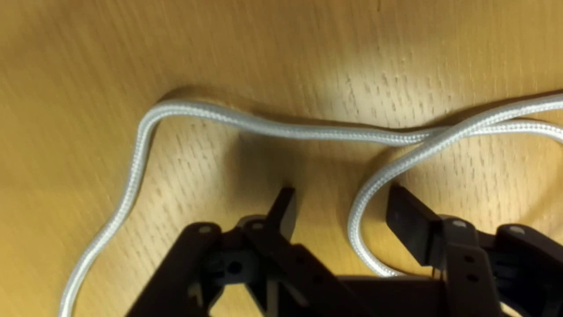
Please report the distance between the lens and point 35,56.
The depth at point 35,56 is 137 mm.
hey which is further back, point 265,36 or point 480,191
Checking point 265,36 against point 480,191, the farther from the camera turns out to be point 480,191.
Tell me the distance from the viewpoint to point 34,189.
Measured from the camera, point 34,189 is 155 mm away.
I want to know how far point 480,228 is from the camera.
Measured from the camera, point 480,228 is 174 mm away.
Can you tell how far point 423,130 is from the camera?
From the lens, point 423,130 is about 153 mm away.
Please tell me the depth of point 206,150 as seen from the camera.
In camera coordinates, point 206,150 has a depth of 153 mm.
